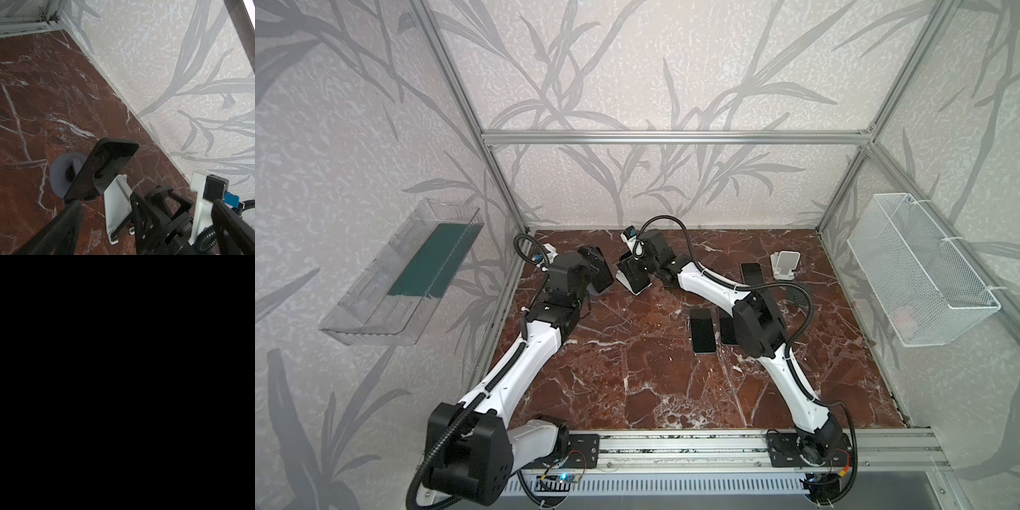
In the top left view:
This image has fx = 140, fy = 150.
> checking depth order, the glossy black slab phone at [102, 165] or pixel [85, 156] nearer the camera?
The glossy black slab phone at [102, 165] is in front.
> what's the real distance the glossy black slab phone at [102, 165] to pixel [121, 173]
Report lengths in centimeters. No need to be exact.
~17 centimeters
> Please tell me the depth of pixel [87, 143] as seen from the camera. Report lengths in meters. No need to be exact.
Estimated at 0.35 meters.
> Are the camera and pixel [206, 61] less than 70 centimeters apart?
Yes
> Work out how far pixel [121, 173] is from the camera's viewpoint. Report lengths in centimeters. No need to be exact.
It's roughly 38 centimeters from the lens.
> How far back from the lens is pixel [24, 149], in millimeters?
Approximately 277 millimeters.
